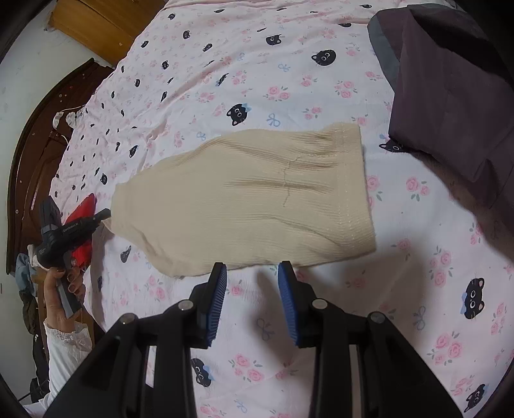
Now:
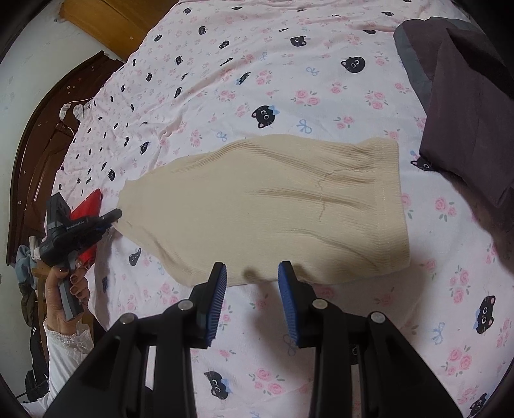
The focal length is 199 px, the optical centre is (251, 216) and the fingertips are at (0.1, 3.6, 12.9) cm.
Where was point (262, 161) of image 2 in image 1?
[234, 155]
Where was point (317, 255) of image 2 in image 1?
[285, 239]
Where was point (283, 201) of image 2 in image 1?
[252, 190]
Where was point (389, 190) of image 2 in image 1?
[351, 172]
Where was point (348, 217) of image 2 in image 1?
[311, 201]
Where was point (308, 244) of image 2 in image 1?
[276, 229]
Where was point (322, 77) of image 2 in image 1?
[293, 72]
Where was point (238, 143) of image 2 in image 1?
[214, 141]
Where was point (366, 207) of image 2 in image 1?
[328, 190]
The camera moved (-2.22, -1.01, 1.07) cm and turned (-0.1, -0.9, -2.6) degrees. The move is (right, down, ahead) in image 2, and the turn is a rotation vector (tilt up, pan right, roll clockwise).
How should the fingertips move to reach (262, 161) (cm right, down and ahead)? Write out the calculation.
Same point in image 1: (234, 155)
Lens distortion: small
With the camera's turn undone = (234, 155) rotated by (0.1, 0.9, 2.6) degrees = (240, 154)
Disparity in x = 240 - 262 = -22 px
Pixels from centre = 240 - 251 = -11 px
Depth = (focal length · move right - pixels from centre · move ahead) / disparity = (199 · (-2.22) - (-11) · 1.07) / (-22) = (-441.78 - (-11.77)) / (-22) = -430.01 / (-22) = 19.5 cm
Right of the camera ≈ 1.1 cm
Down from the camera ≈ -5.6 cm
Offset = (right, down, depth) - fingertips = (1.1, -5.6, 19.5) - (0.1, 3.6, 12.9) = (1.0, -9.2, 6.6) cm
Would closing now pinch that exact spot? no
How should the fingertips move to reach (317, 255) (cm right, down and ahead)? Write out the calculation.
Same point in image 1: (285, 239)
Lens distortion: too large to triangulate
Estimated depth ≈ 13.2 cm
Right of the camera ≈ 4.6 cm
Down from the camera ≈ 2.8 cm
Offset = (right, down, depth) - fingertips = (4.6, 2.8, 13.2) - (0.1, 3.6, 12.9) = (4.5, -0.8, 0.3) cm
Would closing now pinch that exact spot? maybe
